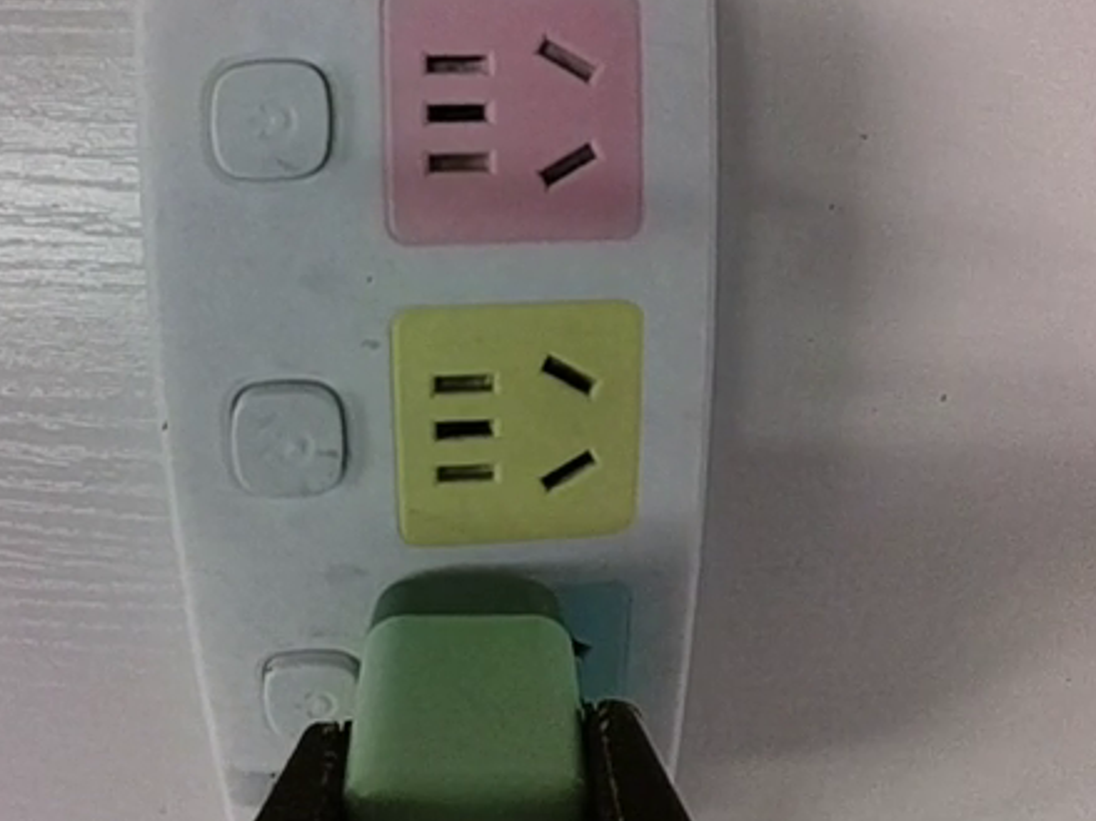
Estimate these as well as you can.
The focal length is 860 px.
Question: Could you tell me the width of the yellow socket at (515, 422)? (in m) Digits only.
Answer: 0.034

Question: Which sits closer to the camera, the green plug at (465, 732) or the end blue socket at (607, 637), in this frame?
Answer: green plug

